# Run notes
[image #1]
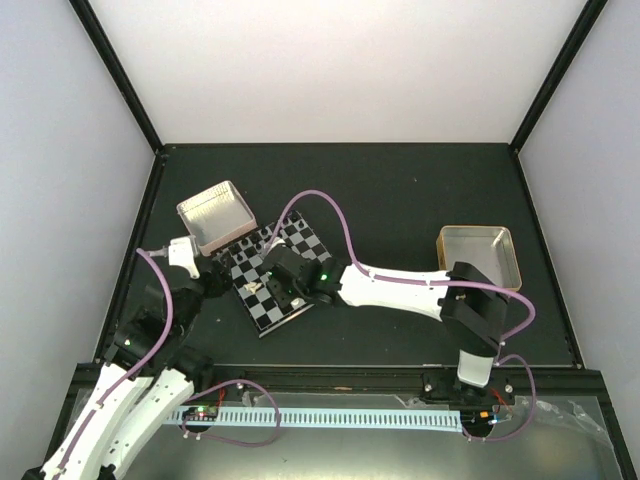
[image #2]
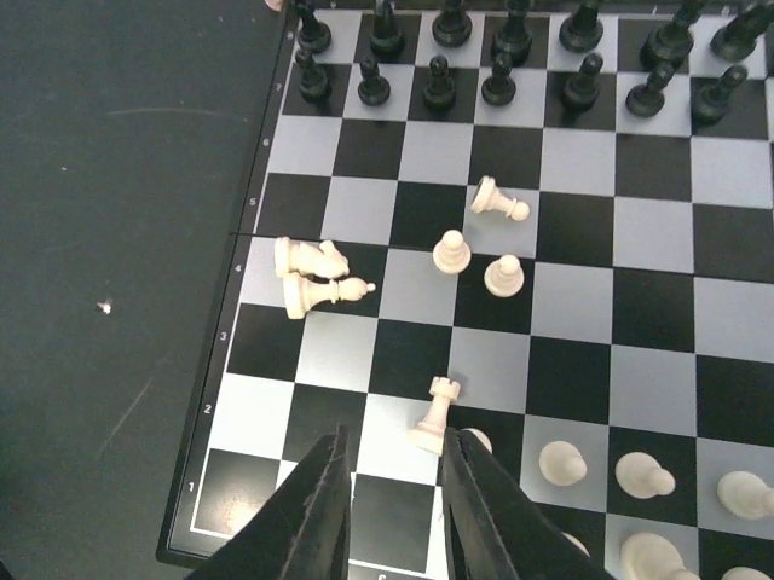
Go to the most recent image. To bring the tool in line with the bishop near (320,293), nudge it left.
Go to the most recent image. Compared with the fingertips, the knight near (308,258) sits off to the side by 36 mm to the left.
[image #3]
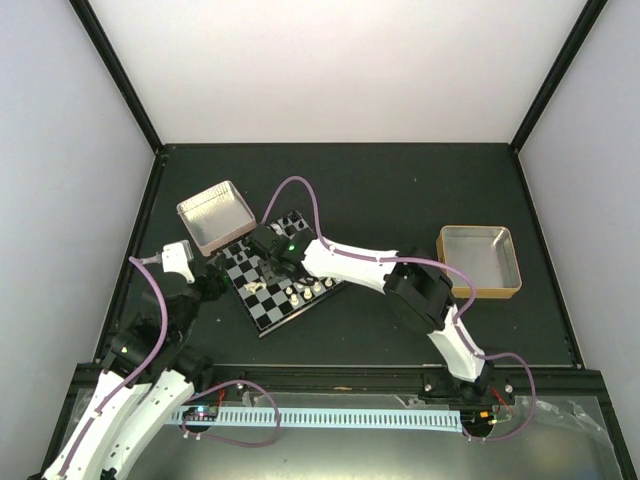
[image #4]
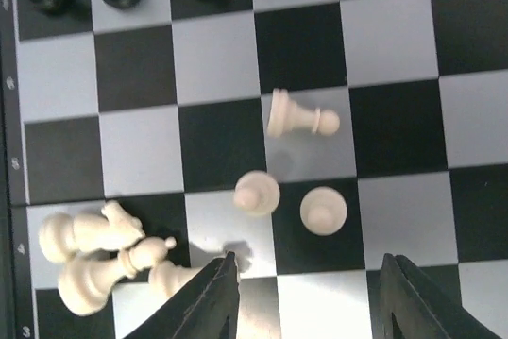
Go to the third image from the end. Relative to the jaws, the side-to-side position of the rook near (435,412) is 17 mm to the right.
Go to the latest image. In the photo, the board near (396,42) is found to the right of the gripper.
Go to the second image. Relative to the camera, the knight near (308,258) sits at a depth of 202 mm.
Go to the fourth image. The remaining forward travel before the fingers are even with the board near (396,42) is 62 mm.
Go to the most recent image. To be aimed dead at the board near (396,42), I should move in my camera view up.
